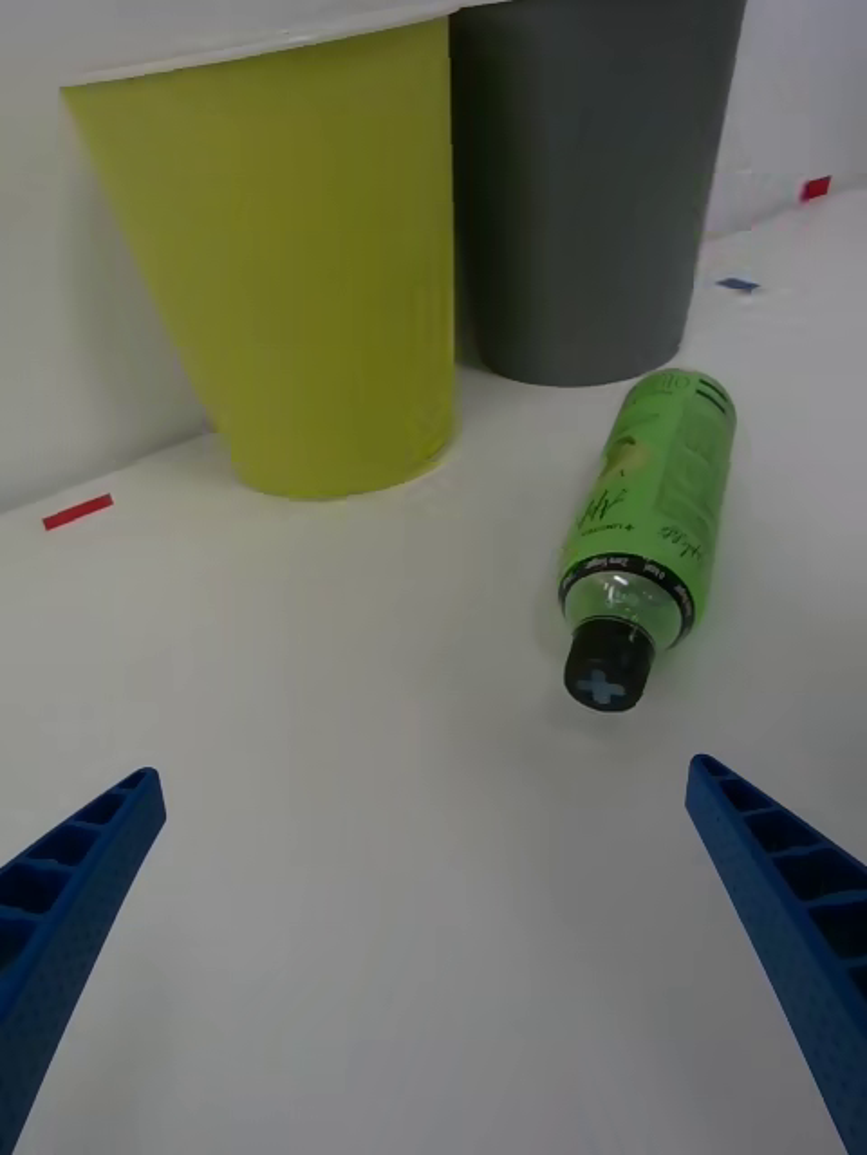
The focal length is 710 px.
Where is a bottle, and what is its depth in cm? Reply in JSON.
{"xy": [642, 560], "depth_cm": 27.3}
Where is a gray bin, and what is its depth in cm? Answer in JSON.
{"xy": [586, 170], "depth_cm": 40.9}
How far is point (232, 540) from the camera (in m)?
0.429
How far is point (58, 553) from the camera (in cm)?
44.8
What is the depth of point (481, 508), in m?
0.415
